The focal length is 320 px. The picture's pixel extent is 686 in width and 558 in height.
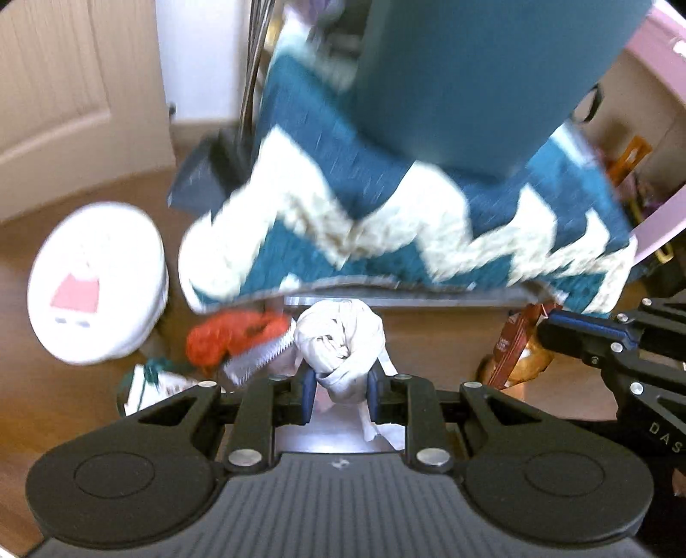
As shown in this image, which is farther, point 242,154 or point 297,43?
point 242,154

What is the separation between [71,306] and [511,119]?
59.4 centimetres

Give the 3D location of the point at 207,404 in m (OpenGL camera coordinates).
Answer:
(-0.038, -0.035, -0.084)

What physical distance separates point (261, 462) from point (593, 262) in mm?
600

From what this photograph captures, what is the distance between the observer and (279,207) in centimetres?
27.6

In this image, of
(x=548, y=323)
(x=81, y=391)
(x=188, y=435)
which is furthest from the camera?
(x=81, y=391)

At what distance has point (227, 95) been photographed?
2.095 ft

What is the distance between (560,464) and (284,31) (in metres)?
0.60

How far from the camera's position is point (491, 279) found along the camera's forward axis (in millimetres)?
436

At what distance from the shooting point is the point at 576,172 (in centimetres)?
39.4

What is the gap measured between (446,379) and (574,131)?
58.8cm

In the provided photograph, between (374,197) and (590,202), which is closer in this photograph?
(374,197)

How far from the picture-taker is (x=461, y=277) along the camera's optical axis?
42.1cm

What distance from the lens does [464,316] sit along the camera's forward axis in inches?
27.12

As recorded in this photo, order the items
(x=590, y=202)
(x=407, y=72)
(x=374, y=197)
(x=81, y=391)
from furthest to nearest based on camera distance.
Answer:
(x=81, y=391), (x=590, y=202), (x=374, y=197), (x=407, y=72)

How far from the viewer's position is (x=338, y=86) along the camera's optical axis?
33.8cm

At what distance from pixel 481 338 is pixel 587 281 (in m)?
0.28

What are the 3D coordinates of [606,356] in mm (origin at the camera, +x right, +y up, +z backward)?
(161, -44, -139)

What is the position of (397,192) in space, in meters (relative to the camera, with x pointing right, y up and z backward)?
(0.053, 0.082, -0.277)

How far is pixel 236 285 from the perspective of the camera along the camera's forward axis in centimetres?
32.8

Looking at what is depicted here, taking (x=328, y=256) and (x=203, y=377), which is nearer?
(x=328, y=256)

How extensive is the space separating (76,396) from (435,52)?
750 mm

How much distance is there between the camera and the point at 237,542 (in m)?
0.04
